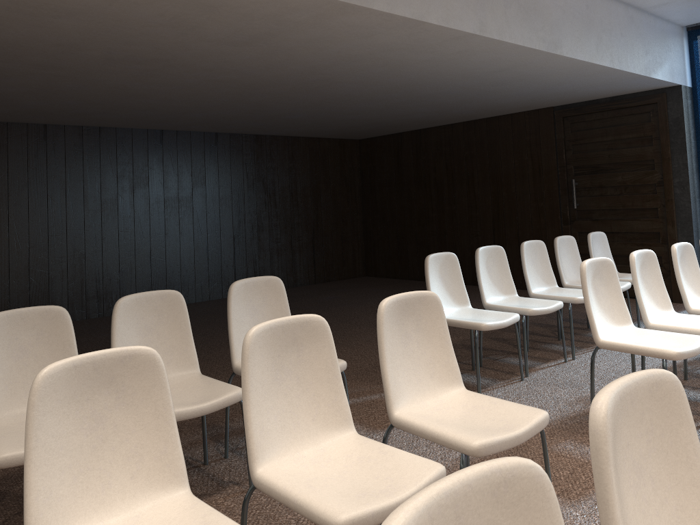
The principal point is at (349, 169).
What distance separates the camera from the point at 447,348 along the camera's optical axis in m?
2.57

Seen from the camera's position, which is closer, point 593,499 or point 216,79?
point 593,499

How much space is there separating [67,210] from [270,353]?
640 cm

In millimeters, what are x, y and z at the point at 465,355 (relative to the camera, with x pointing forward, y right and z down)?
(4920, 951, 1526)

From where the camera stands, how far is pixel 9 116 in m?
6.77

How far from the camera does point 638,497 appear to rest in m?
1.18

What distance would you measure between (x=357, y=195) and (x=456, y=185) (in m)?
2.18

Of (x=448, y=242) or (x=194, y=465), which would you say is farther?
(x=448, y=242)

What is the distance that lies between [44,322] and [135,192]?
5682mm

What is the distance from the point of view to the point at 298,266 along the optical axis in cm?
976

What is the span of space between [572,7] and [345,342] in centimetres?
366

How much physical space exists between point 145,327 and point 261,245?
21.1 feet

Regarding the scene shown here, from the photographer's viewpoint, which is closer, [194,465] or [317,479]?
[317,479]

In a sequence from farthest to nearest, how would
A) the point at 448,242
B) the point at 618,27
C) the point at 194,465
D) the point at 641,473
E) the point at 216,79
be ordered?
the point at 448,242 → the point at 618,27 → the point at 216,79 → the point at 194,465 → the point at 641,473

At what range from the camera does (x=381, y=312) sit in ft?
7.84

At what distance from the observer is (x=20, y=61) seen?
4.45 meters

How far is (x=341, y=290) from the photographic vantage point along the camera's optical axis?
9.03 metres

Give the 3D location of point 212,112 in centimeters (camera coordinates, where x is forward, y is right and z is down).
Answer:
(715, -163, -69)

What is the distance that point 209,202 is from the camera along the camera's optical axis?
881 centimetres

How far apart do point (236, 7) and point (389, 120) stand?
522 cm

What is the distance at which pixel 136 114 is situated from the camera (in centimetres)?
704

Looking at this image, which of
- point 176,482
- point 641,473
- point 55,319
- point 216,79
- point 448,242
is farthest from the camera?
point 448,242

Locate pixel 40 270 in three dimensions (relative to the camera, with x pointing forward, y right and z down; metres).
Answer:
(7.26, -3.75, 1.22)
